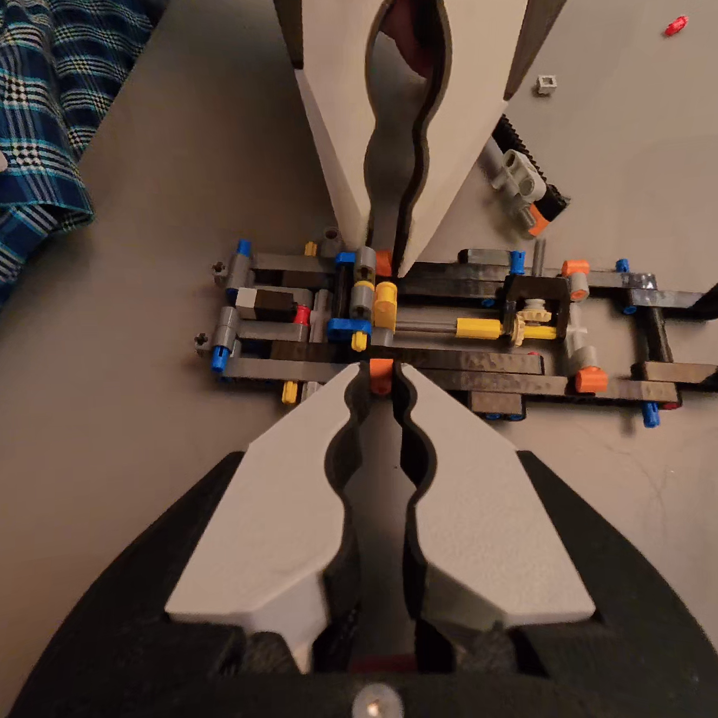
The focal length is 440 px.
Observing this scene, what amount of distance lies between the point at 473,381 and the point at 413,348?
0.025 m

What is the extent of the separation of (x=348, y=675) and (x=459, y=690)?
0.043 ft

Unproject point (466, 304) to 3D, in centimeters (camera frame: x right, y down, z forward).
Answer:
(4.5, -2.1, 17.9)

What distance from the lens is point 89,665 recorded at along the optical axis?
2.15 inches

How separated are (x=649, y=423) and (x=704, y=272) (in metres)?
0.079

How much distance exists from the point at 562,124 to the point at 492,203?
0.198ft

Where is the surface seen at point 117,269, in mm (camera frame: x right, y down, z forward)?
(-99, -35, 194)

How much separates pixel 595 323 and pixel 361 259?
99 mm

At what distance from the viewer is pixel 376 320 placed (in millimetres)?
160

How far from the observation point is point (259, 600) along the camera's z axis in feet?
0.202

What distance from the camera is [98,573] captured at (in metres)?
0.142

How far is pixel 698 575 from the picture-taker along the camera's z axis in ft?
0.430

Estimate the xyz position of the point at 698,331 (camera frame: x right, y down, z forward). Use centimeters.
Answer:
(13.7, -1.0, 16.9)

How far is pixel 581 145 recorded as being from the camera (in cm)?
21.3

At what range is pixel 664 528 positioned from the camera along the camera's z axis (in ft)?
0.453

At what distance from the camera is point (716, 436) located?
15.0cm

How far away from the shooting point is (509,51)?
13.7 centimetres
